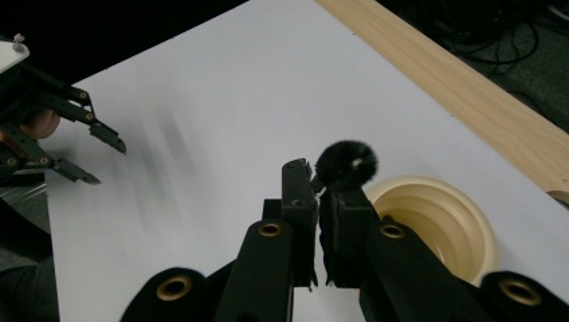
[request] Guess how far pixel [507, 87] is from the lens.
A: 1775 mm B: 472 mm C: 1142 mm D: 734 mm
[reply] C
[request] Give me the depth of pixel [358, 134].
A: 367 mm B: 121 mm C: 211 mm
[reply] A
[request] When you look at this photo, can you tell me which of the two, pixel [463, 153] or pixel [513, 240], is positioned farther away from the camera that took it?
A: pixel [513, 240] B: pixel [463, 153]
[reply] B
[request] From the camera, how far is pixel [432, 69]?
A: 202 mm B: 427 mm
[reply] B
